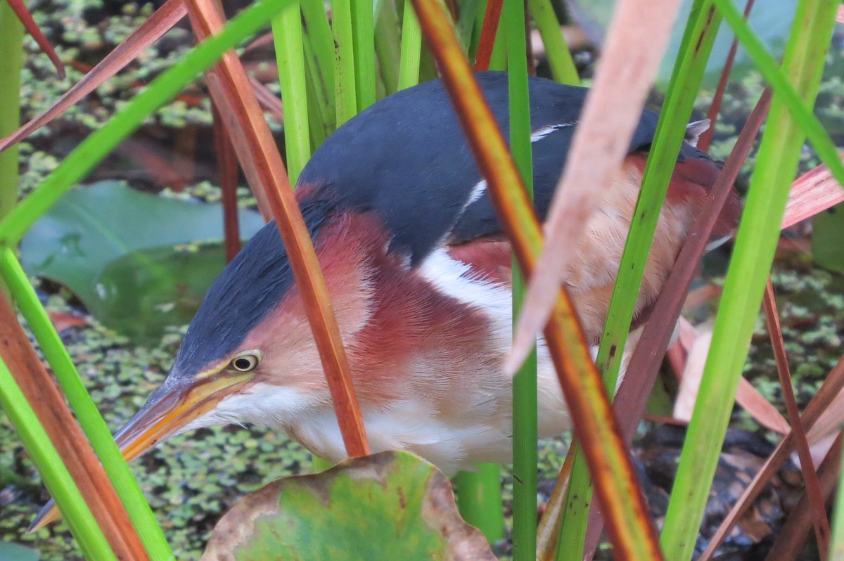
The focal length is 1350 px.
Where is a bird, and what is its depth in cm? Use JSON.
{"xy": [411, 284], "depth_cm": 35.4}
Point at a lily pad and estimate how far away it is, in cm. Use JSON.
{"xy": [131, 254], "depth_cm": 51.3}
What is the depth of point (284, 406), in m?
0.35
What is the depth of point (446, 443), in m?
0.37
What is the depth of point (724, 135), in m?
0.62
